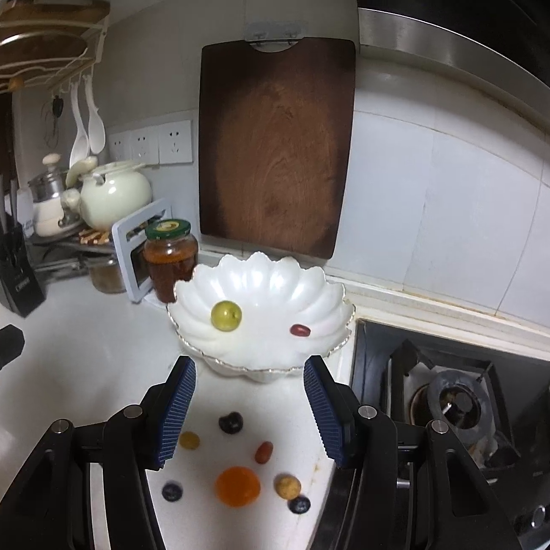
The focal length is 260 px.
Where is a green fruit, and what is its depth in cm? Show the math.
Location: (225, 314)
Edge pixels: (210, 316), (241, 316)
Apparent span = 241 - 210 = 31 px
True span ≈ 4.8 cm
Distance from the camera = focal length × true span / apparent span = 260 × 4.8 / 31 = 40.3 cm
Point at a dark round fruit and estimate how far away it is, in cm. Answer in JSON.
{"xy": [230, 422], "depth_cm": 27.2}
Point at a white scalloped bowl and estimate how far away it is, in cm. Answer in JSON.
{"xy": [279, 295], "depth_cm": 49.2}
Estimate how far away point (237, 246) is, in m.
0.544
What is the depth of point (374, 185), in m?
0.375
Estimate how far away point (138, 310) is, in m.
0.468
